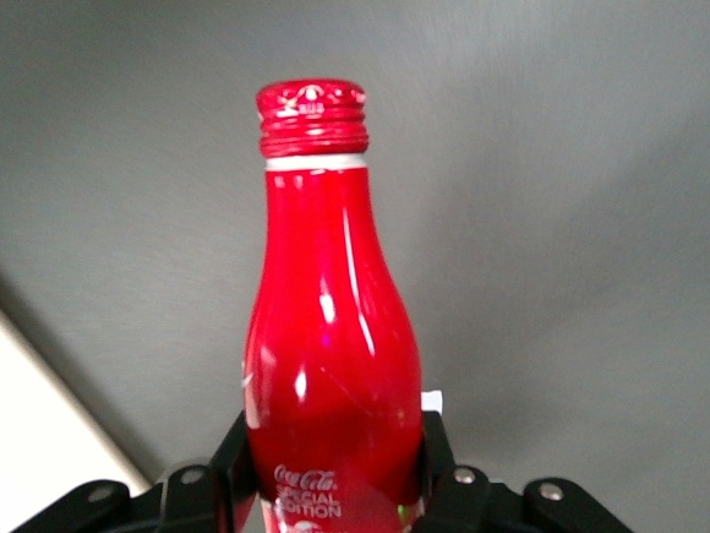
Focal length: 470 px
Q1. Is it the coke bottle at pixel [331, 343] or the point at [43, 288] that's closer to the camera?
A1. the coke bottle at pixel [331, 343]

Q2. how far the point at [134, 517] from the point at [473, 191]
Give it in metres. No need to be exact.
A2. 0.18 metres

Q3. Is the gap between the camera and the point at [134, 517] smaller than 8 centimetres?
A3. nope

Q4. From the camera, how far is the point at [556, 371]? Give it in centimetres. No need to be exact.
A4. 23 centimetres

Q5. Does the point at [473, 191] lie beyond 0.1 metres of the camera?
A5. yep

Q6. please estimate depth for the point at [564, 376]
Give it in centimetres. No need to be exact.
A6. 23 centimetres

